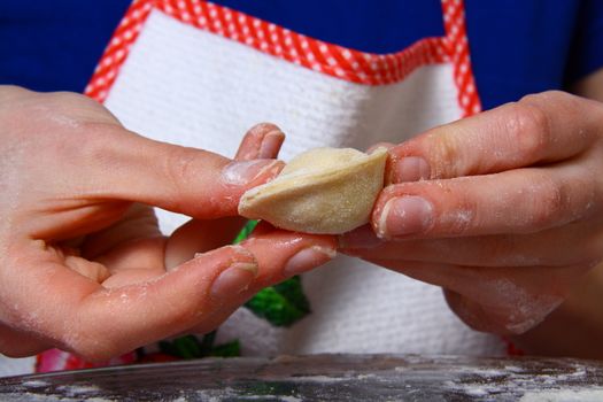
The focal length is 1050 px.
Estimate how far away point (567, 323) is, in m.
0.440
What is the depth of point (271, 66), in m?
0.439
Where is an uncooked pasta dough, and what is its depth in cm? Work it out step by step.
Location: (319, 192)
Edge pixels: (239, 213), (383, 174)
Apparent size = sqrt((383 - 239)^2 + (213 - 174)^2) = 149 px
Actual size: about 4.4 cm
Depth = focal length * actual size / apparent size = 1050 * 4.4 / 149 = 31.0 cm
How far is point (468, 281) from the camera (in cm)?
36.5
